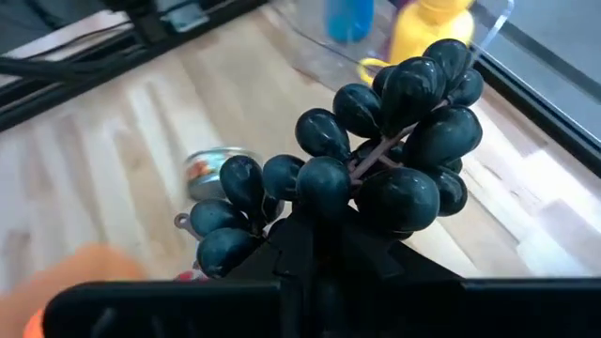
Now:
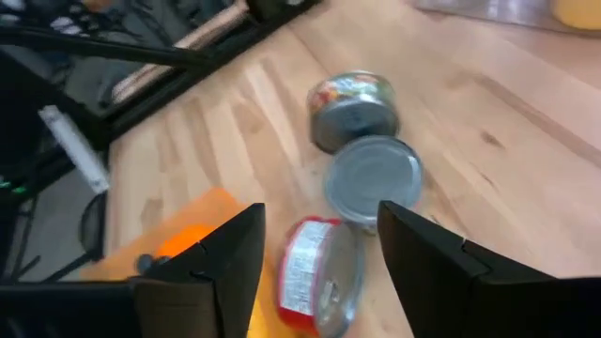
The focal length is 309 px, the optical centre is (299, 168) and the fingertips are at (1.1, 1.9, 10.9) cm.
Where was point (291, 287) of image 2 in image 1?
out of view
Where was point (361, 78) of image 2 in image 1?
[230, 155]
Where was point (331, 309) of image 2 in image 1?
out of view
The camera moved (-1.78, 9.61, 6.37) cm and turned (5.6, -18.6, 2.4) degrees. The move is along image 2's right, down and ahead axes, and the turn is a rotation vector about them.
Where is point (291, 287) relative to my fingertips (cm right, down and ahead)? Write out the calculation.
Match in image 1: out of view, so can't triangulate
Depth ~ 19.3 cm
Right of the camera = (x - centre x) * depth / focal length = (291 - 299) * 19.3 / 309 = -0.5 cm
Down from the camera = (y - centre y) * depth / focal length = (287 - 168) * 19.3 / 309 = 7.4 cm
From the fingertips = (right, down, depth) - fingertips = (-0.5, 7.4, 19.3) - (1.1, 1.9, 10.9) = (-1.6, 5.5, 8.4) cm
If I closed now, would that point be between the fingertips? no
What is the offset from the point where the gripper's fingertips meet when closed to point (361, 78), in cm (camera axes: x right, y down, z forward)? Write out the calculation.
Match in image 1: (230, 155)
Lens distortion: small
With the camera's turn undone = (230, 155) rotated by (-5.6, 18.6, -2.4) degrees = (332, 186)
Shift in y = 186 - 78 = 108 px
Pixels from centre = 186 - 168 = 18 px
Depth = (focal length * move down - pixels from centre * move ahead) / shift = (309 * 9.61 - 18 * 6.37) / 108 = (2969.49 - 114.66) / 108 = 2854.83 / 108 = 26.4 cm
Right of the camera = (x - centre x) * depth / focal length = (361 - 299) * 26.4 / 309 = 5.3 cm
Down from the camera = (y - centre y) * depth / focal length = (78 - 168) * 26.4 / 309 = -7.7 cm
From the fingertips = (right, down, depth) - fingertips = (5.3, -7.7, 26.4) - (1.1, 1.9, 10.9) = (4.2, -9.6, 15.5) cm
If I closed now, would that point be between the fingertips? no
